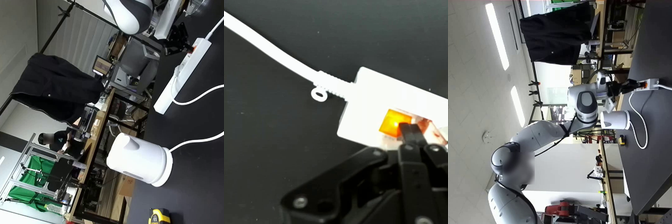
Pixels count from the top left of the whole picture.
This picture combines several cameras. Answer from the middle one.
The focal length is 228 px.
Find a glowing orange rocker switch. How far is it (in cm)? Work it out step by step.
Pixel: (392, 122)
Edges: (390, 136), (400, 113)
Span in pixels = √((400 - 390)² + (136 - 113)²) = 25 px
Actual span ≈ 1.9 cm
Distance from the camera = focal length · actual span / span in pixels = 228 · 1.9 / 25 = 17.3 cm
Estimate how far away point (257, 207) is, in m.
0.271
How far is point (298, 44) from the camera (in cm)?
18.3
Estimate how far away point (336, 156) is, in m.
0.233
